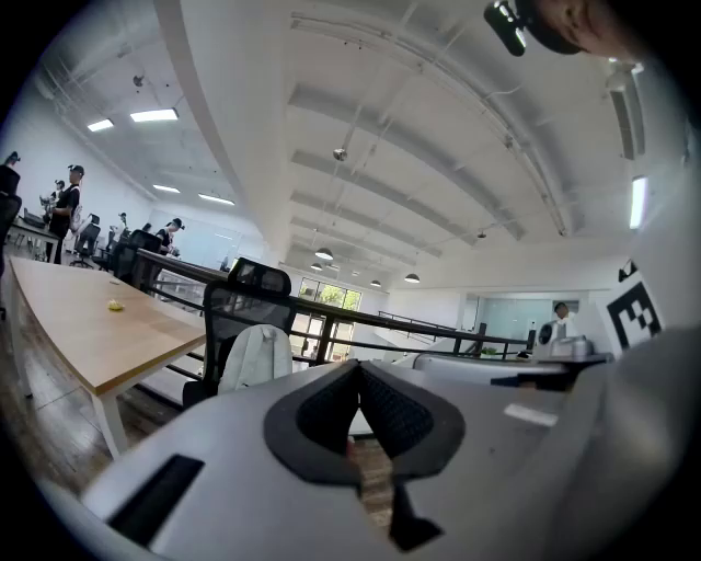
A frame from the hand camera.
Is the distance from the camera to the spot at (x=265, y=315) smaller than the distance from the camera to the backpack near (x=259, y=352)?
No
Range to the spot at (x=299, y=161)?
Approx. 9.9 feet
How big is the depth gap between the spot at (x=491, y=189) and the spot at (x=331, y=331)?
Approx. 4.0 feet
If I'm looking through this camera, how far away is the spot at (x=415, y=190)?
Approx. 10.7 feet
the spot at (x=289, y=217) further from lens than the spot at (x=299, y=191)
Yes
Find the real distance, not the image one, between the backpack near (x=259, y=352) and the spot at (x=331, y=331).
Approx. 1.9 feet
